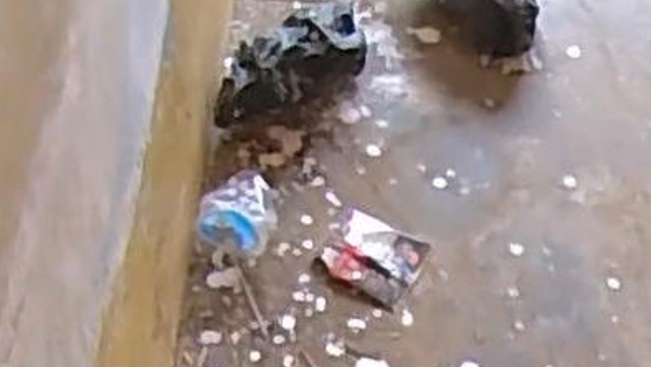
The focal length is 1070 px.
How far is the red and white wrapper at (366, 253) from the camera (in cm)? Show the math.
Edge pixels: (329, 237), (417, 281)
True size ~ 9.7 cm
Size in pixels = sqrt((417 - 329)**2 + (281 - 237)**2) = 98 px
Depth = focal length * true size / size in pixels = 1070 * 9.7 / 98 = 105.9 cm
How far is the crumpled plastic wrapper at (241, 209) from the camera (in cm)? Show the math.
Edge pixels: (245, 170), (244, 260)
True size ~ 9.0 cm
Size in pixels = sqrt((245 - 244)**2 + (260 - 170)**2) = 90 px
Depth = focal length * true size / size in pixels = 1070 * 9.0 / 90 = 107.0 cm
